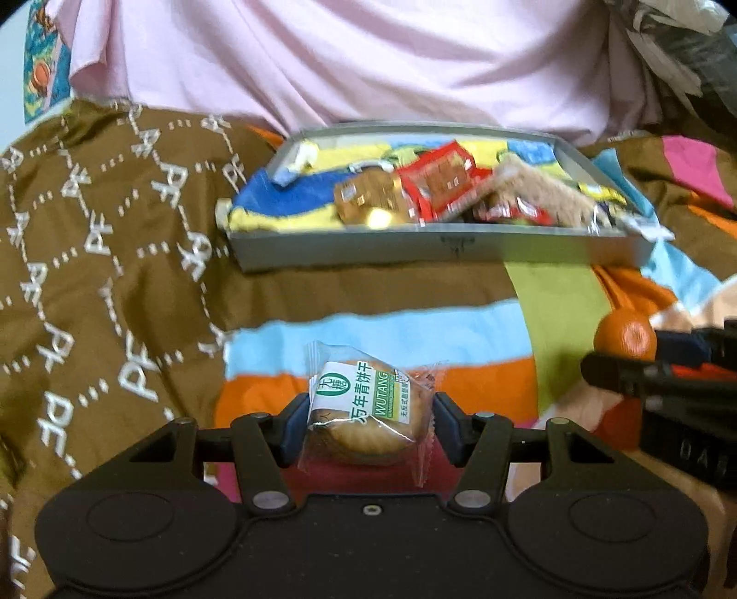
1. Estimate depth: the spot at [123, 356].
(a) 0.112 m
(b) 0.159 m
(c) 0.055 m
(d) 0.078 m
b
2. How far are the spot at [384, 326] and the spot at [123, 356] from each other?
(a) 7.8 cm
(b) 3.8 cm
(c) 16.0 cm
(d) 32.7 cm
c
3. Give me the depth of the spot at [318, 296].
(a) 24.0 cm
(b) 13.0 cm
a
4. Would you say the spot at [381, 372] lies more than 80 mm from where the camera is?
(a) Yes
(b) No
a
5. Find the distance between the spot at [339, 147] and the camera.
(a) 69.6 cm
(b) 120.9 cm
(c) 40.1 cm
c
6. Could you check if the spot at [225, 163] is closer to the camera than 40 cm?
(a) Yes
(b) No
a
